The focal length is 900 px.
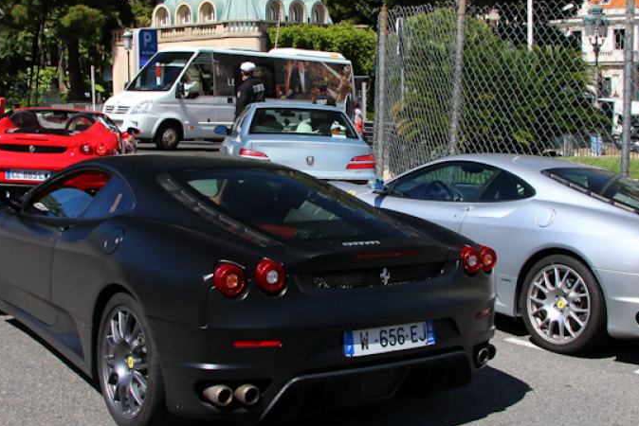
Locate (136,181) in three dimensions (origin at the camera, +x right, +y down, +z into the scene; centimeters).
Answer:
(-98, -17, 486)

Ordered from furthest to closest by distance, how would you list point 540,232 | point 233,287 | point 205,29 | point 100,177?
point 205,29, point 540,232, point 100,177, point 233,287

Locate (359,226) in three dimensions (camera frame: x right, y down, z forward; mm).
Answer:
(211, 71, 4719)

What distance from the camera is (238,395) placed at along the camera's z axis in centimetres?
392

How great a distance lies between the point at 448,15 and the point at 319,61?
16536 millimetres

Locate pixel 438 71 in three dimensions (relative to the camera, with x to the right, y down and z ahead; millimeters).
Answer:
(1494, -1781, 11253)

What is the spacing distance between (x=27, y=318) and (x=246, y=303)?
7.23ft

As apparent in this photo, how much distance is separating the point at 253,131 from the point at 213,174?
7598 mm

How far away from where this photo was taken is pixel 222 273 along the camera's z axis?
3.94 metres

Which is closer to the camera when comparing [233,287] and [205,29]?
[233,287]

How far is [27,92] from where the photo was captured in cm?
4054

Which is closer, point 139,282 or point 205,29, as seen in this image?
point 139,282

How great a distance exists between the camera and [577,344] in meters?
6.00

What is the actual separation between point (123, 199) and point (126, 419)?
1.16m

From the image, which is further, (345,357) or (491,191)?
(491,191)

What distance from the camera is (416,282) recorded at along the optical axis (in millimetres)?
4393

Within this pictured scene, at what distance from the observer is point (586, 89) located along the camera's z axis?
10.6 metres

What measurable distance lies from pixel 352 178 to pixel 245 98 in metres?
5.34

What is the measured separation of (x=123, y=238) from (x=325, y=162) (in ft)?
25.4

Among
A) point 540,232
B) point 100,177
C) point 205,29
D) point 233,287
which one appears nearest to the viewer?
point 233,287

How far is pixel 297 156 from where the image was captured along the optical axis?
39.4ft

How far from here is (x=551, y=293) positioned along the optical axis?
20.5 ft

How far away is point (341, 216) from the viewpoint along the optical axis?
192 inches
